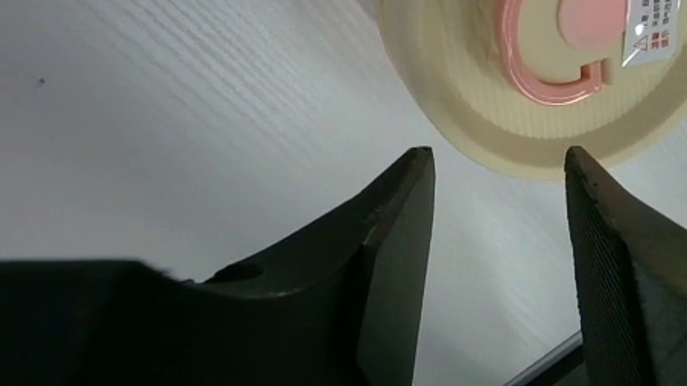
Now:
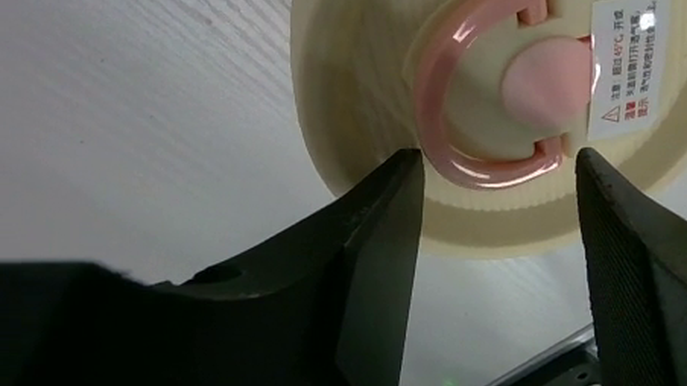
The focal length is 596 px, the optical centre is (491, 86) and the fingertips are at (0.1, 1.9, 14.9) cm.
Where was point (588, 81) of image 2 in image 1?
[624, 11]
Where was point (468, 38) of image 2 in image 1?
out of view
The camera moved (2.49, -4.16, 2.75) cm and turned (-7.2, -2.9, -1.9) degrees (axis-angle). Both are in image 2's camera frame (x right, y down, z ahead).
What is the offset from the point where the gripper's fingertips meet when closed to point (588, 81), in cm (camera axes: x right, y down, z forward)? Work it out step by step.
Match in image 1: (624, 11)
Lens distortion: small
Corrected for the turn = (624, 11) rotated by (7.2, 2.9, 1.9) degrees = (663, -63)
Shift in y = -63 - 81 = -144 px
Pixels from centre = -63 - 86 = -149 px
Depth = (focal length × move down - pixels from centre × move ahead) / shift = (596 × (-4.16) - (-149) × 2.75) / (-144) = (-2479.36 - (-409.75)) / (-144) = -2069.61 / (-144) = 14.4 cm
Right of the camera = (x - centre x) × depth / focal length = (588 - 491) × 14.4 / 596 = 2.3 cm
Down from the camera = (y - centre y) × depth / focal length = (81 - 86) × 14.4 / 596 = -0.1 cm
From the fingertips = (right, down, depth) - fingertips = (2.3, -0.1, 14.4) - (0.1, 1.9, 14.9) = (2.2, -2.0, -0.5) cm
Would the fingertips close on that exact spot? maybe
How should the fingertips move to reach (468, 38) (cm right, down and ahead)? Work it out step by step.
Match in image 1: out of view, so can't triangulate
Depth by eye ≈ 13.3 cm
Right of the camera = (x - centre x) × depth / focal length = (468 - 491) × 13.3 / 596 = -0.5 cm
Down from the camera = (y - centre y) × depth / focal length = (38 - 86) × 13.3 / 596 = -1.1 cm
From the fingertips = (right, down, depth) - fingertips = (-0.5, -1.1, 13.3) - (0.1, 1.9, 14.9) = (-0.6, -3.0, -1.6) cm
Would the fingertips close on that exact spot? no
